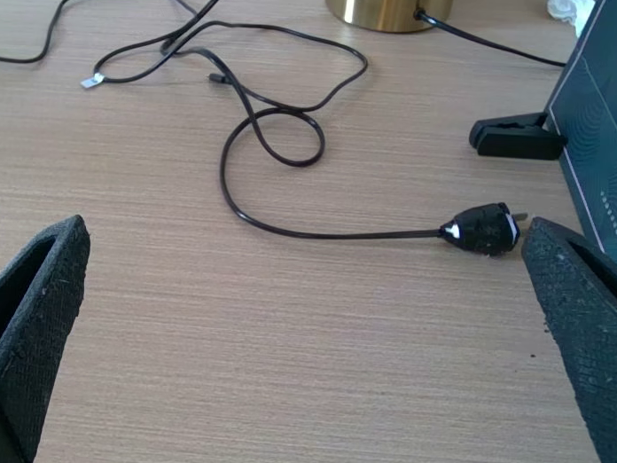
Is the width of the black plug at (482, 231) above 4 cm?
Options: No | Yes
No
I'm curious how long the black plug at (482, 231) is.
Options: 2.2 cm | 4.2 cm
4.2 cm
